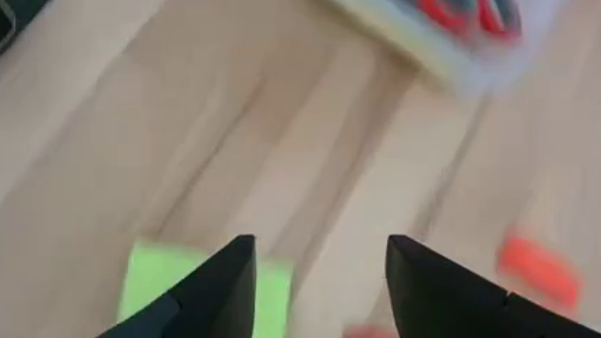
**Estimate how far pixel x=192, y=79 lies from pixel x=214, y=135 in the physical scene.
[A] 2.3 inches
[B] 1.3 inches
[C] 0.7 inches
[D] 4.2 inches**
B

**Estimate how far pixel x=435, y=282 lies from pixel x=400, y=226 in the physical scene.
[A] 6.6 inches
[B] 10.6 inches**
A

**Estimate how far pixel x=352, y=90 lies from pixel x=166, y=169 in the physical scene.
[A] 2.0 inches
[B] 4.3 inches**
B

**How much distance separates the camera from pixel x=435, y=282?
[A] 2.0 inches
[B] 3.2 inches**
B

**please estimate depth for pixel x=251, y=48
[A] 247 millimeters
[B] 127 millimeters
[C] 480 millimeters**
A

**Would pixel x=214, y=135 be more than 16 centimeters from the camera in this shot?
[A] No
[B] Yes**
B

